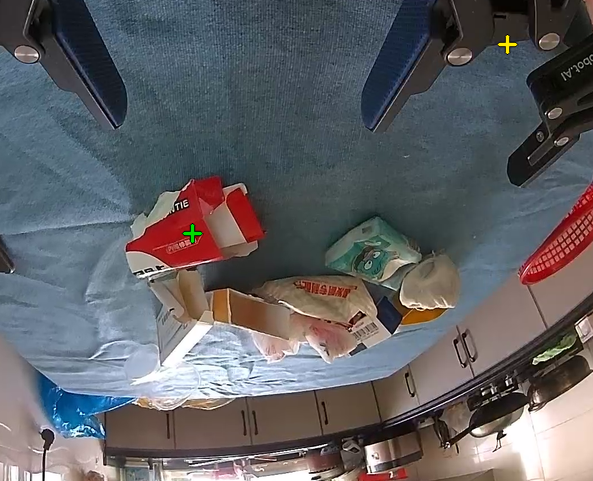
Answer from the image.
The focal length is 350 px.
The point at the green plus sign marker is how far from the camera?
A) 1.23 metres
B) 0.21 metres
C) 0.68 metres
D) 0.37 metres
B)
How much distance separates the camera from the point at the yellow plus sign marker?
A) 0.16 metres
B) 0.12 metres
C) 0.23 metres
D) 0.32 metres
A)
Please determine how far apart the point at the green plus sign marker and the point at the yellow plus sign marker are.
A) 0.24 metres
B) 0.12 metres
A)
